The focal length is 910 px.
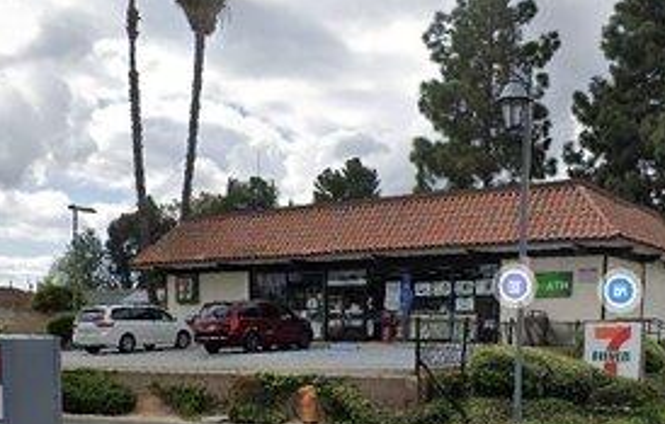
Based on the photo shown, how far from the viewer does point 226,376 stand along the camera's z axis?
52.5 feet

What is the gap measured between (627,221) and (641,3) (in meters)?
19.2

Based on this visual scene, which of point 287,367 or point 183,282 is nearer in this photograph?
point 287,367

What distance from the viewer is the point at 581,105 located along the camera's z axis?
42665 millimetres

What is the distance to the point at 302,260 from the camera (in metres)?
27.7

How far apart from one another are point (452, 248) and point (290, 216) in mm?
6890

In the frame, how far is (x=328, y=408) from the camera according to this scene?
1460 cm

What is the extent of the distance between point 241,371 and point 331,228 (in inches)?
482

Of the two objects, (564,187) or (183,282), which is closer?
(564,187)

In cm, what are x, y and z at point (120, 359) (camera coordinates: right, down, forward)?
(-527, 367, 2221)

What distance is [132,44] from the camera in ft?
119

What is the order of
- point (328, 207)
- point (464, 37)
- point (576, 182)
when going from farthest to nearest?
point (464, 37) > point (328, 207) > point (576, 182)

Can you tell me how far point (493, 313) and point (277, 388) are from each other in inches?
436

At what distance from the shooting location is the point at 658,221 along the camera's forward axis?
100 ft

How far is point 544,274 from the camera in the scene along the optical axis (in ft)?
79.1

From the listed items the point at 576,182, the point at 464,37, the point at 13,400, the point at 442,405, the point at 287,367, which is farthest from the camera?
the point at 464,37

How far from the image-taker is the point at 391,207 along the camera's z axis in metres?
27.9

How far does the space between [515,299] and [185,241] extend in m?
19.2

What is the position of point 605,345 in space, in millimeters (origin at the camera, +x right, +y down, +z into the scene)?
(4969, 2446, 16715)

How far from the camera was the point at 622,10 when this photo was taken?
4144cm

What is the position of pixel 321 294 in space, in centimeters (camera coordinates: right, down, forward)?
(-35, 257, 2813)

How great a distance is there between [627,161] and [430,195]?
16.7m

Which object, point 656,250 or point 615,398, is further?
point 656,250
